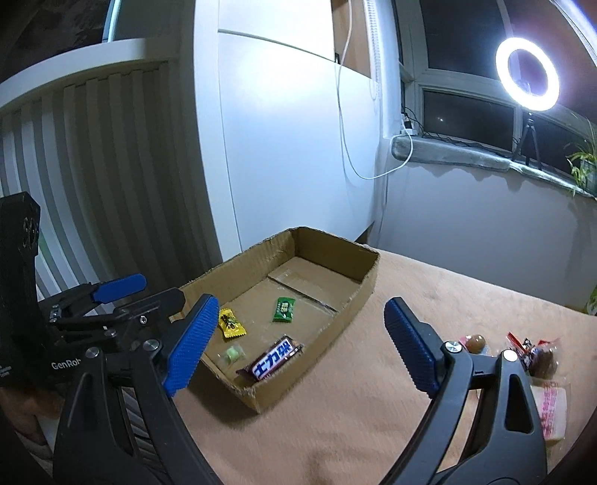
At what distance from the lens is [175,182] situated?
1.056ft

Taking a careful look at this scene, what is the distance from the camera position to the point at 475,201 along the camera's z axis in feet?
1.91

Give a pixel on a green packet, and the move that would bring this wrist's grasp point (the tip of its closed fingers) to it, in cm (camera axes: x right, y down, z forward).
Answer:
(284, 309), offset (-2.1, 6.2, 17.2)

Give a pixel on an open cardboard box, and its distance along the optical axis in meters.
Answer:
[358,295], 0.260 meters

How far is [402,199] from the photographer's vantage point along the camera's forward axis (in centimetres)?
74.9

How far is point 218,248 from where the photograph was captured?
299mm

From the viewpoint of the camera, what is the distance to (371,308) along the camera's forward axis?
0.30 m

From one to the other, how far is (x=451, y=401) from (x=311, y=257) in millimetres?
360

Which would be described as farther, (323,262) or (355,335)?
(323,262)

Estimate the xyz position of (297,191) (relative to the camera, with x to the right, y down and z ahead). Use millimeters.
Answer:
(-3, -85, 426)

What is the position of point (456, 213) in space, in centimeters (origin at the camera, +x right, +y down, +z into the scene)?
(52.6, -7.8, 63.9)

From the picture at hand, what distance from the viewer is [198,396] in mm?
187

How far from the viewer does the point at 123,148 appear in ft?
0.83

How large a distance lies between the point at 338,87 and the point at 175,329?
54.2cm

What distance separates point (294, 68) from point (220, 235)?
1.002 feet

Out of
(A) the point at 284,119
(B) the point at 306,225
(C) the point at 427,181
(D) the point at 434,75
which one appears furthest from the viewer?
(D) the point at 434,75

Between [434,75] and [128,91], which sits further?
[434,75]

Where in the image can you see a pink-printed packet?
(550, 414)

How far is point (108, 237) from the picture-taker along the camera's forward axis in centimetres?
26.7

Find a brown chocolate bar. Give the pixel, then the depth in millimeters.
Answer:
[274, 360], 210 millimeters

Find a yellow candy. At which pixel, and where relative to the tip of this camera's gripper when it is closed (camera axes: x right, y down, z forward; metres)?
(231, 323), offset (-0.088, 0.074, 0.143)

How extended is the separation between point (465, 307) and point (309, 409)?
0.27m

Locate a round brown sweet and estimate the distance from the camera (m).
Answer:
(476, 342), 0.201 m
